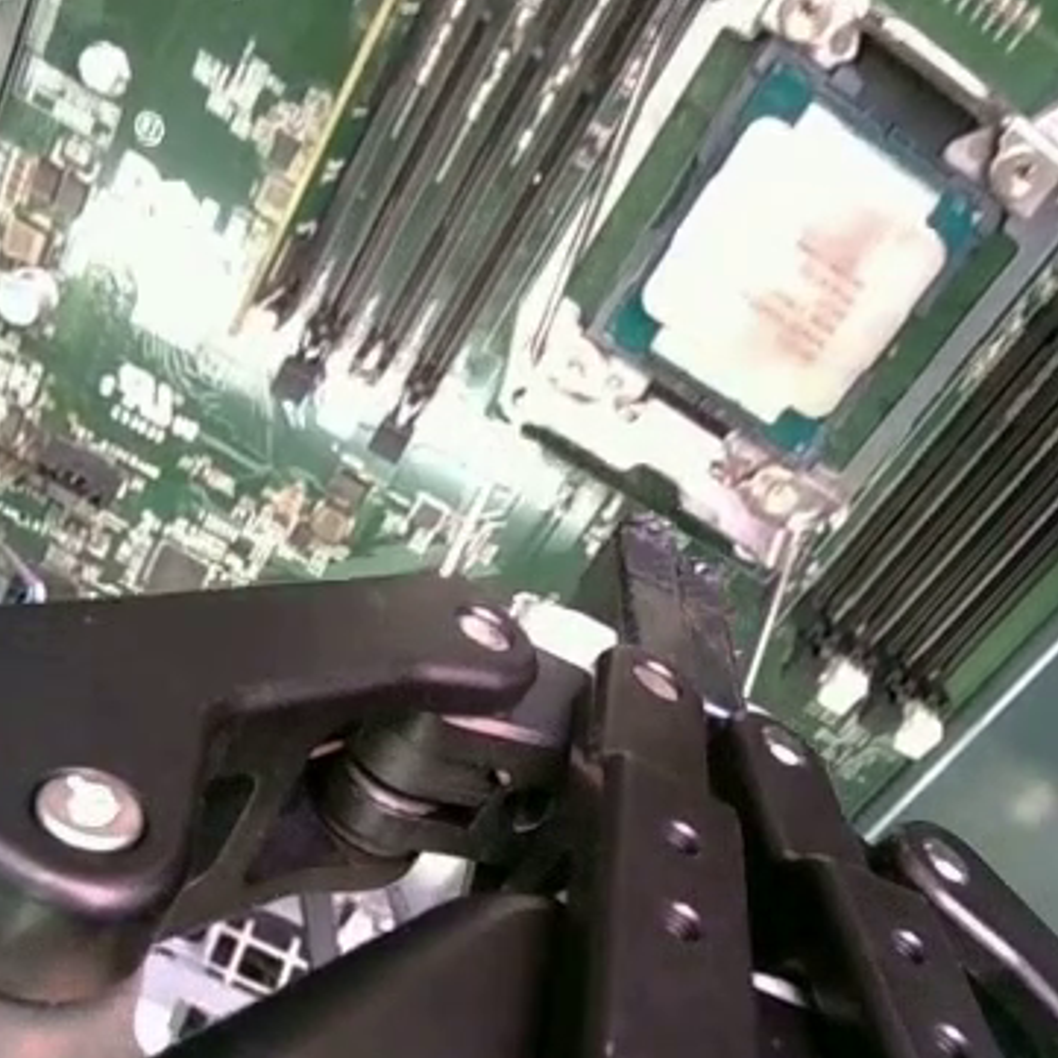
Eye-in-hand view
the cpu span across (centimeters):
4.3
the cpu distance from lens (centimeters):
20.4
